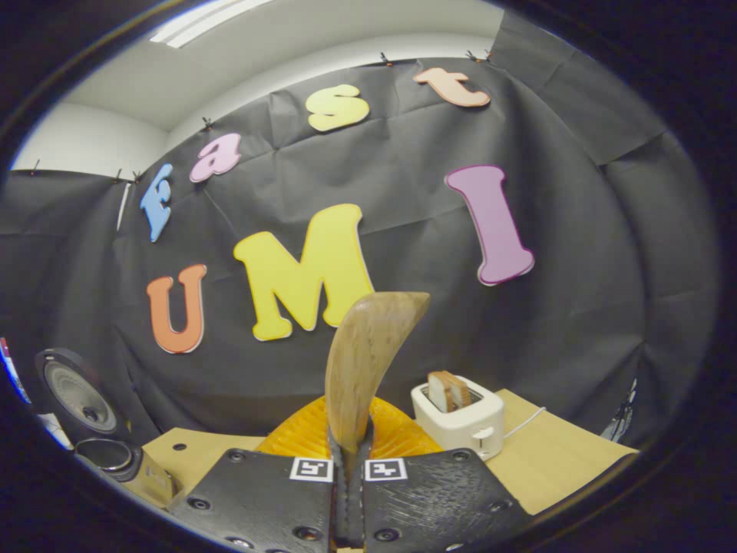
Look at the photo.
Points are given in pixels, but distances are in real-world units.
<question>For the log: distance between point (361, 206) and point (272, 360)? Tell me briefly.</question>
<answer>The 3D distance between point (361, 206) and point (272, 360) comes to 19.3 inches.</answer>
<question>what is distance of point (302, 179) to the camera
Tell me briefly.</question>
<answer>Along the camera's viewing axis, point (302, 179) is 25.0 inches out.</answer>
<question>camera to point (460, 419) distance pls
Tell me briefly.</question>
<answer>The camera sees point (460, 419) at a depth of 12.9 inches.</answer>
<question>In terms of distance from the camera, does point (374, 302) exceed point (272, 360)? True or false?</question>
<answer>false</answer>
